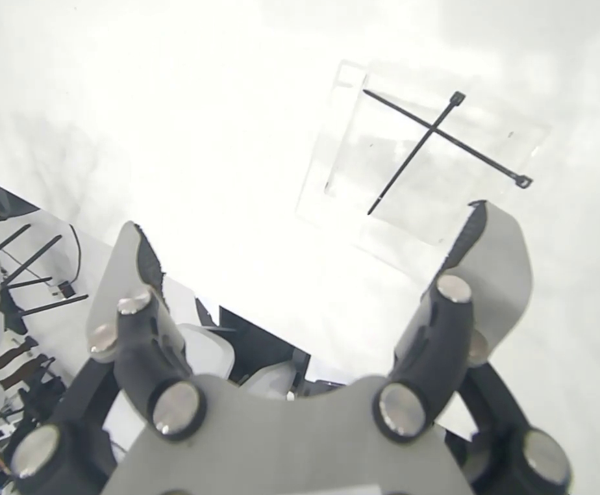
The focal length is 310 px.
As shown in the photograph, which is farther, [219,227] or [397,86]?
[219,227]

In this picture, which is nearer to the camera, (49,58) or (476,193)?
(476,193)

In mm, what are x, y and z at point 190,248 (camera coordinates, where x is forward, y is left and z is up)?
(315, 115, 2)

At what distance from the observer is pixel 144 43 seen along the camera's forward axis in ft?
0.72

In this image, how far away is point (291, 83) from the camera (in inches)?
7.16

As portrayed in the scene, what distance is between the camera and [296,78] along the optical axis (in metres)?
0.18

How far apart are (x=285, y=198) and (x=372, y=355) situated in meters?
0.15

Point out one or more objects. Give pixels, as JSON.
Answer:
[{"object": "clear plastic sheet", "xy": [347, 188]}]

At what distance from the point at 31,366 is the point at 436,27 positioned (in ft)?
16.89

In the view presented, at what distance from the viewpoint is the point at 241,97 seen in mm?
203

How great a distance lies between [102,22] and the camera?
225mm

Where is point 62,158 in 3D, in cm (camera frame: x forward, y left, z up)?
(35.1, 29.8, 11.5)

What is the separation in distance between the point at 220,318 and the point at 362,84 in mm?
905

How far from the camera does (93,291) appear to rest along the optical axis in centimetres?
237.5

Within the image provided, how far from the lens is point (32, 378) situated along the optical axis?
375.2 cm

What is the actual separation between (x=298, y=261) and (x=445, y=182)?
5.09 inches

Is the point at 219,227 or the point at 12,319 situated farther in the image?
the point at 12,319

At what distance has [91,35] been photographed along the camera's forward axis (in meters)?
0.24
